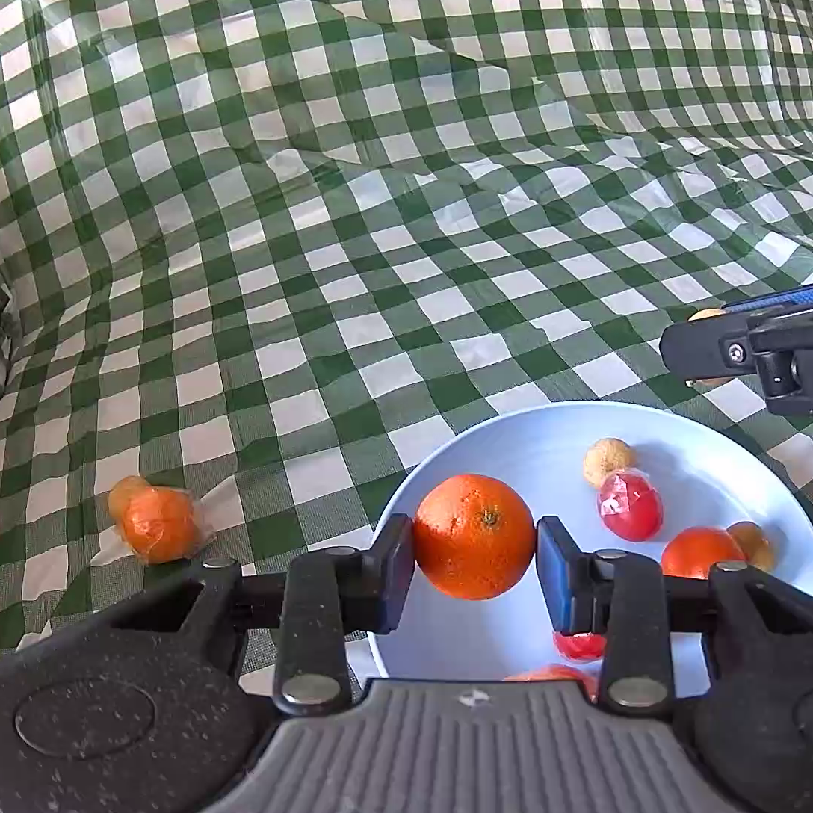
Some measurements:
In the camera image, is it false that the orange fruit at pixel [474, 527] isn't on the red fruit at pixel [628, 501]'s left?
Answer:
yes
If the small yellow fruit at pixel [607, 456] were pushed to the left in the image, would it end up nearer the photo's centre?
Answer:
yes
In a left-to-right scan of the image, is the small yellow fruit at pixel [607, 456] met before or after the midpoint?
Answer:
after
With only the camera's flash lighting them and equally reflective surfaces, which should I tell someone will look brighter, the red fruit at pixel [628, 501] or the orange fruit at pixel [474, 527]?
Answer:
the orange fruit
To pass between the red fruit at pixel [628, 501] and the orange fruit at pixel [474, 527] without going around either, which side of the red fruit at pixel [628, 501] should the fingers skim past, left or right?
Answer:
left
